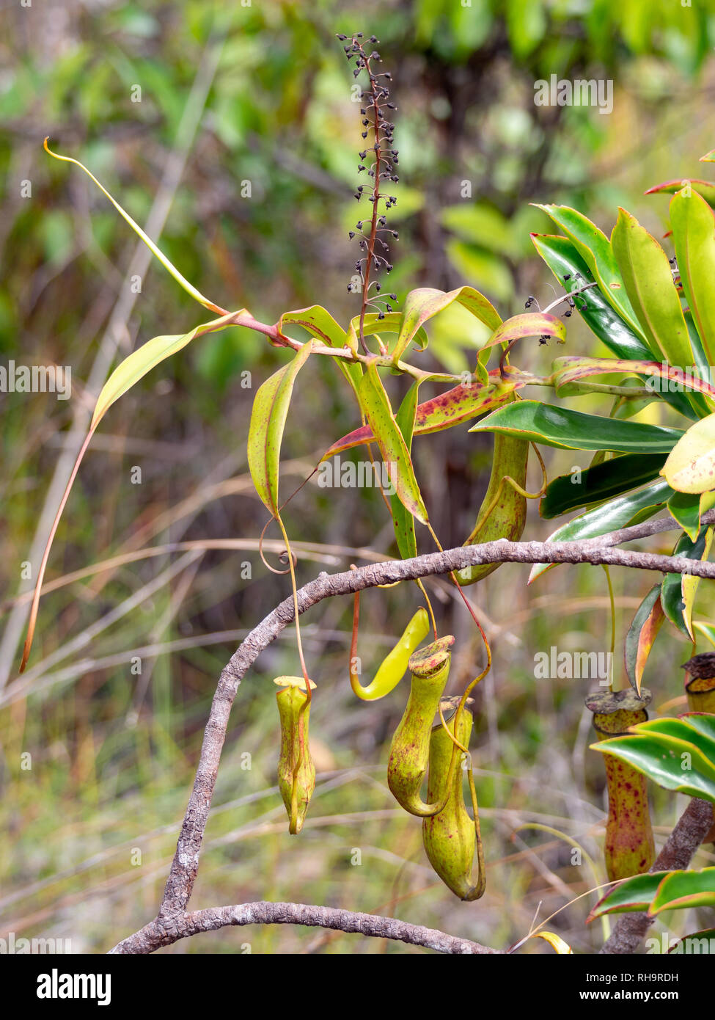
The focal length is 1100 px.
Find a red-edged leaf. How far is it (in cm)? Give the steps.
Pixel: (441, 410)
Opposite edges: (321, 457), (525, 384)
Size in pixels = √((525 - 321)² + (457 - 384)²) = 217 px
Physical size ≈ 13.2 cm
Depth = focal length · physical size / size in pixels = 1100 · 13.2 / 217 = 66.9 cm
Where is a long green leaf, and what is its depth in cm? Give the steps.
Pixel: (576, 428)
Opposite edges: (477, 423), (675, 441)
Size in pixels = √((675 - 477)² + (441 - 423)²) = 199 px
Physical size ≈ 12.3 cm
Depth = focal length · physical size / size in pixels = 1100 · 12.3 / 199 = 68.0 cm
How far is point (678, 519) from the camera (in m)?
0.62
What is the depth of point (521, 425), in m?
0.65
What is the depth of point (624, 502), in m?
0.71
